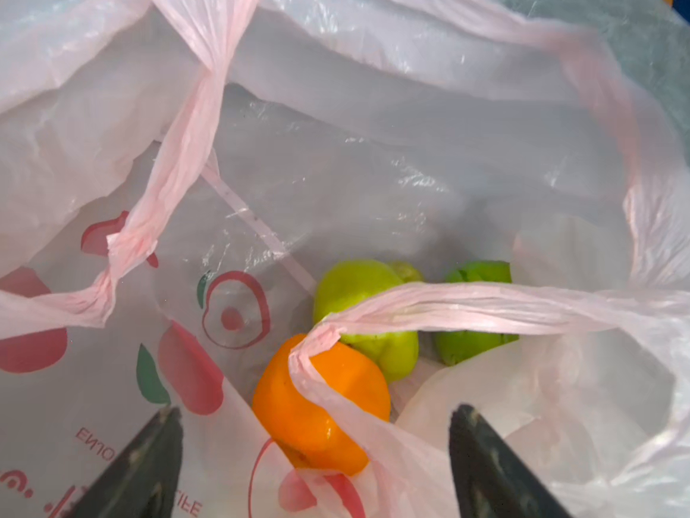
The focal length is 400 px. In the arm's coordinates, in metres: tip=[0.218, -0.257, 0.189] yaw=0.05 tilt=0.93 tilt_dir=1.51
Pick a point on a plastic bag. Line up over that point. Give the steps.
Plastic bag: pixel (0, 147)
Spot straight below the gripper: (278, 421)
Offset right in the image ≈ -0.093 m
Offset up in the image ≈ 0.070 m
Image right, in the arm's axes = (cos(yaw), sin(yaw)) = (cos(0.05), sin(0.05)) = (0.999, 0.050)
Image up, in the arm's axes = (-sin(yaw), cos(yaw)) = (-0.050, 0.999)
Move = offset right × image right + offset up × image up = -0.093 × (0.999, 0.050) + 0.070 × (-0.050, 0.999) = (-0.096, 0.065) m
Goal = tip + move = (0.218, -0.257) + (-0.096, 0.065) = (0.122, -0.192) m
Length of the move = √((-0.096)² + 0.065²) = 0.116 m
Lined up already (within 0.02 m)? 0.116 ≥ 0.02, so no
